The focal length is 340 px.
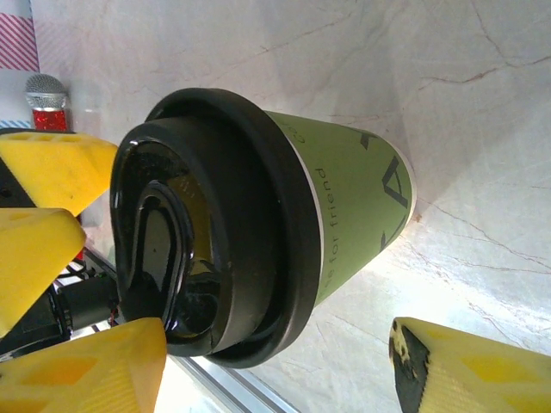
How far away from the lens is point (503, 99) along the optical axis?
13.6 centimetres

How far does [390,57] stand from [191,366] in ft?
1.133

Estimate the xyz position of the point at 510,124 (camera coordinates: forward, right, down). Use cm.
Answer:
(13.5, 9.7, -3.4)

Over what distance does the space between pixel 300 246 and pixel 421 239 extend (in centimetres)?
10.7

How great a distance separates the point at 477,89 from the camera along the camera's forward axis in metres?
0.141

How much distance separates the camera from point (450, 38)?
0.475 feet

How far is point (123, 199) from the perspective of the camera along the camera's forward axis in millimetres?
118

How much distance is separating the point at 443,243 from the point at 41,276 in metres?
0.166

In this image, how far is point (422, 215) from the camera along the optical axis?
6.52 inches

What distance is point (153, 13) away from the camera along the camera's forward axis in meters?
0.300

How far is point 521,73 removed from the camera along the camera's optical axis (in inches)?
5.13

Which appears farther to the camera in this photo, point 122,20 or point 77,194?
point 122,20

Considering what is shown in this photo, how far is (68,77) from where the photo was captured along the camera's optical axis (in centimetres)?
47.4

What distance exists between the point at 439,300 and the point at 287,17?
17.9cm

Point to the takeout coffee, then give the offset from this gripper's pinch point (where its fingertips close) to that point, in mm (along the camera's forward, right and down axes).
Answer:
(258, 224), offset (-8, -5, -31)

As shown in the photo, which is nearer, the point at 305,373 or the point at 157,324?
the point at 157,324

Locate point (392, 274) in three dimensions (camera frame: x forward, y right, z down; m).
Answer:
(0.182, 0.065, 0.036)

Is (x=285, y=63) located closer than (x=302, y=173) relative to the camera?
No
